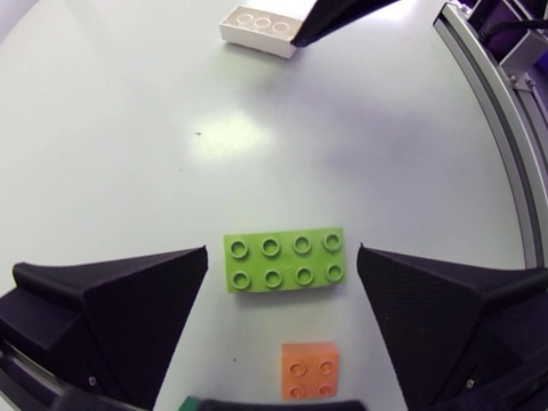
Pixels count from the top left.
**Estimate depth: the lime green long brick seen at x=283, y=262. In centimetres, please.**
The lime green long brick seen at x=283, y=262 sits about 13.0 cm away.

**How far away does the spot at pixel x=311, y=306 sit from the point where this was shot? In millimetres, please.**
Depth: 147 mm.

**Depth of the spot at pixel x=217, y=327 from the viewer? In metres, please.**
Around 0.144 m.

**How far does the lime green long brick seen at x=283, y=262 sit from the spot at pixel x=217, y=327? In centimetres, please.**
Looks like 6.2 cm.

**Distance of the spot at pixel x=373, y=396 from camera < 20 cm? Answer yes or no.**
Yes

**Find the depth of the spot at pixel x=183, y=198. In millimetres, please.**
Around 160 mm.

